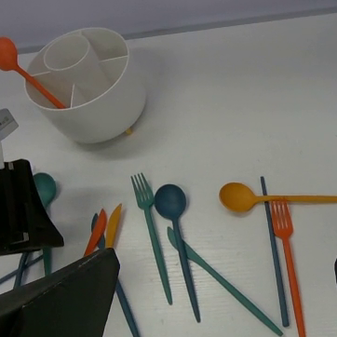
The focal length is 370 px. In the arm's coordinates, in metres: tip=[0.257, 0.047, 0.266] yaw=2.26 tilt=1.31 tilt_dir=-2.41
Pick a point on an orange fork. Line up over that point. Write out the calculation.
Orange fork: pixel (288, 252)
Going straight down, the gripper lands at: (265, 334)
Error right in the image: about 0.030 m
Error up in the image: about 0.088 m
Image right, in the arm's axes = (cos(yaw), sin(yaw)) = (cos(2.26), sin(2.26)) = (-0.636, 0.772)
Image up, in the arm's axes = (-sin(yaw), cos(yaw)) = (-0.772, -0.636)
Move = error right * image right + error up * image up = 0.030 * (-0.636, 0.772) + 0.088 * (-0.772, -0.636) = (-0.087, -0.033) m
New position = tip + move = (0.257, 0.047) + (-0.087, -0.033) = (0.170, 0.014) m
Length of the move = sqrt((-0.087)^2 + (-0.033)^2) = 0.093 m
Lined up to begin with (within 0.02 m)? 0.093 >= 0.02, so no
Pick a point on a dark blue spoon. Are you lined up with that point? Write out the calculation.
Dark blue spoon: pixel (170, 201)
Going straight down, the gripper lands at: (265, 334)
Error right in the image: about -0.111 m
Error up in the image: about 0.160 m
Image right, in the arm's axes = (cos(yaw), sin(yaw)) = (cos(2.26), sin(2.26)) = (-0.636, 0.772)
Image up, in the arm's axes = (-sin(yaw), cos(yaw)) = (-0.772, -0.636)
Move = error right * image right + error up * image up = -0.111 * (-0.636, 0.772) + 0.160 * (-0.772, -0.636) = (-0.053, -0.187) m
New position = tip + move = (0.257, 0.047) + (-0.053, -0.187) = (0.204, -0.140) m
Length of the move = sqrt((-0.053)^2 + (-0.187)^2) = 0.194 m
Lined up (within 0.02 m)? 0.194 >= 0.02, so no
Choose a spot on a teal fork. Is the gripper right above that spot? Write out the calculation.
Teal fork: pixel (144, 192)
Going straight down, the gripper lands at: (265, 334)
Error right in the image: about -0.152 m
Error up in the image: about 0.182 m
Image right, in the arm's axes = (cos(yaw), sin(yaw)) = (cos(2.26), sin(2.26)) = (-0.636, 0.772)
Image up, in the arm's axes = (-sin(yaw), cos(yaw)) = (-0.772, -0.636)
Move = error right * image right + error up * image up = -0.152 * (-0.636, 0.772) + 0.182 * (-0.772, -0.636) = (-0.044, -0.233) m
New position = tip + move = (0.257, 0.047) + (-0.044, -0.233) = (0.213, -0.186) m
Length of the move = sqrt((-0.044)^2 + (-0.233)^2) = 0.237 m
Lined up (within 0.02 m)? 0.237 >= 0.02, so no
